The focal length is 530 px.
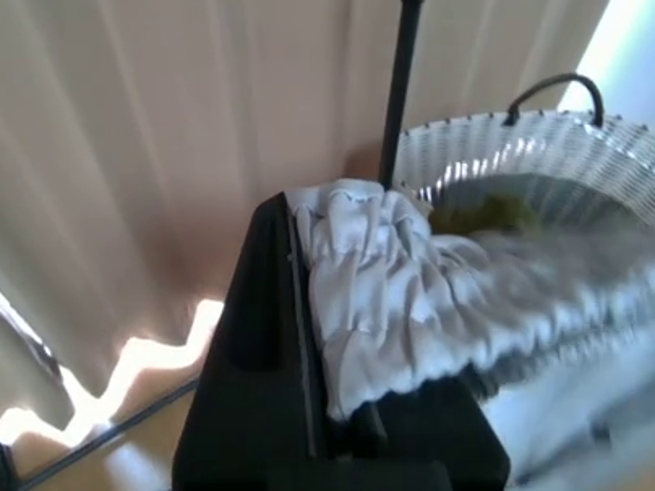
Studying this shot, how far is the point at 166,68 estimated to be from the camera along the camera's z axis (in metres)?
0.649

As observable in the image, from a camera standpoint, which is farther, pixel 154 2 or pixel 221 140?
pixel 221 140

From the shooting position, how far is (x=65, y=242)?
73.9cm

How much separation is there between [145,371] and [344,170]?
0.573m

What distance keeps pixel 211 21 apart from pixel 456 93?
61.8 cm

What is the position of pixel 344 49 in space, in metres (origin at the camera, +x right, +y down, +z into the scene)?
(0.023, -0.302, 0.821)

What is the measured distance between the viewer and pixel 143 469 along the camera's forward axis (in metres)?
0.964

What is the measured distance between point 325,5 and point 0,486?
98.1cm

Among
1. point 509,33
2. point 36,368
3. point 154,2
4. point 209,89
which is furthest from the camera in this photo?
point 509,33

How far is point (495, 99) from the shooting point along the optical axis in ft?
3.998

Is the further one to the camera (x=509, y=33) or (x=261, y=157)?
(x=509, y=33)

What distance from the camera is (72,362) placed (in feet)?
2.954

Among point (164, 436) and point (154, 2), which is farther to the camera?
point (164, 436)

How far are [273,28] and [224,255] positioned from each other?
1.429 feet

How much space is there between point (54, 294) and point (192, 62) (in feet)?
1.370

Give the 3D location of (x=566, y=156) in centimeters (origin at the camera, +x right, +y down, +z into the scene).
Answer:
(40.5, -15.4, 96.1)

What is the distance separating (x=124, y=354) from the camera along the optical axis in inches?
40.65

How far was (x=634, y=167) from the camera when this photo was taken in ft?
3.068

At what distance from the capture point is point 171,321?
1019 millimetres

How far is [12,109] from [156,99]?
17.7 cm

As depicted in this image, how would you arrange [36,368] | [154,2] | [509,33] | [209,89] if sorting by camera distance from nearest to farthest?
[154,2] → [209,89] → [36,368] → [509,33]

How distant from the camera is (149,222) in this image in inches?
31.94

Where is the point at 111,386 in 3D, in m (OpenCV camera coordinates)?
(-0.433, 0.282, 1.028)
